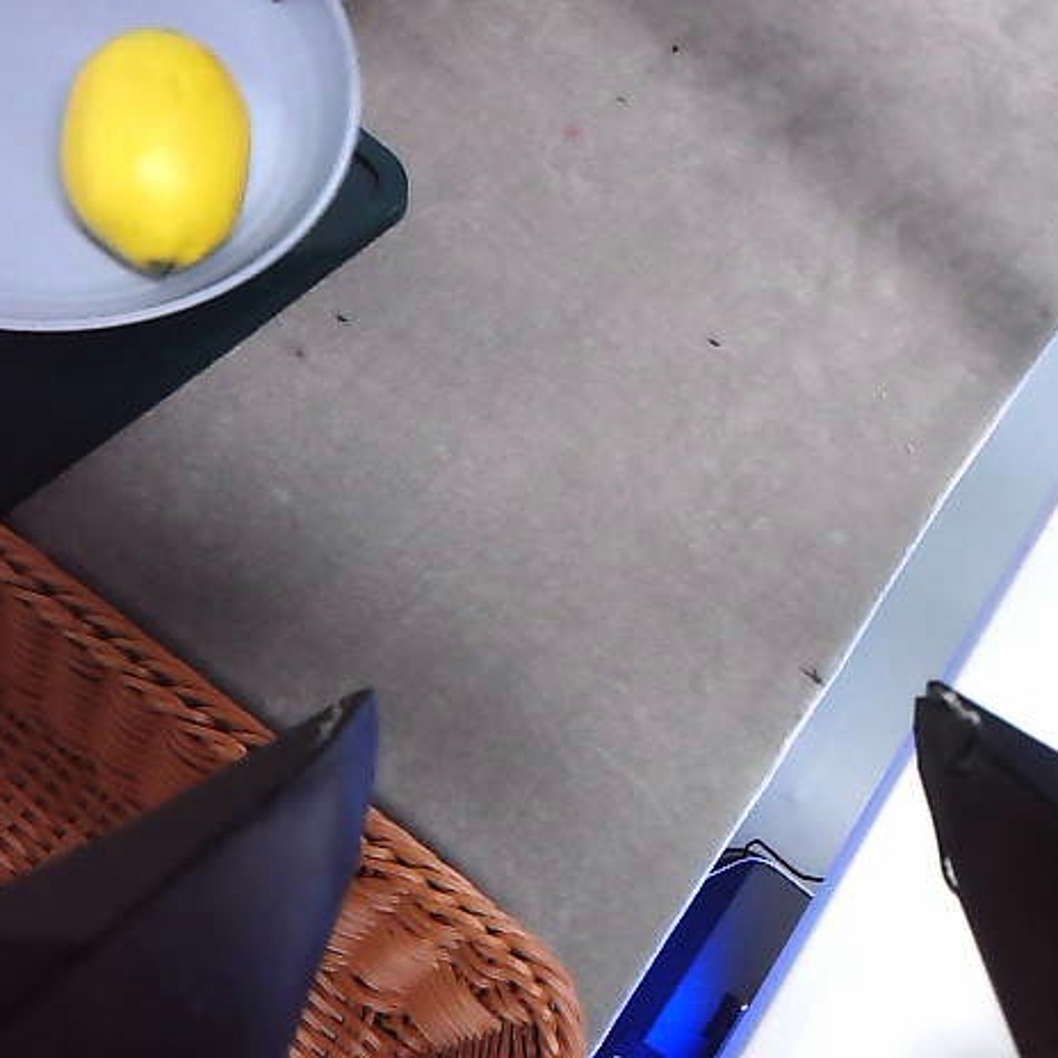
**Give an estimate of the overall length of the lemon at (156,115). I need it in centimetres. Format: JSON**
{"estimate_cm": 9.3}

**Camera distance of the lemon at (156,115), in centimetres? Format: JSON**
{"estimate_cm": 37.9}

